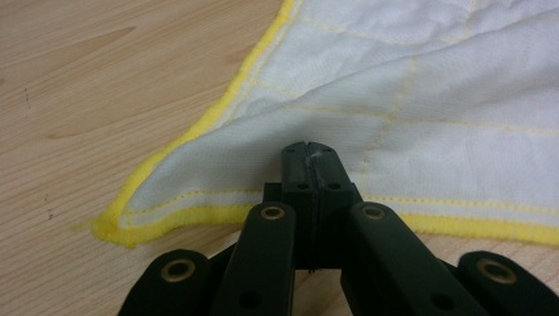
distance from camera to the cloth at pixel (x=422, y=105):
4.9 inches.
3D dist the cloth at pixel (x=422, y=105) to the spot at (x=74, y=287):
6.1 inches.
the spot at (x=158, y=17) camera depth:
6.5 inches.
distance from the spot at (x=437, y=159) to the spot at (x=158, y=17):
6.5 inches.
the spot at (x=514, y=86) camera range:
5.0 inches.
the spot at (x=437, y=159) distance from viewpoint:
4.4 inches.
depth reading for the spot at (x=172, y=181):
3.8 inches.
the spot at (x=241, y=54) distance to camera:
5.8 inches.
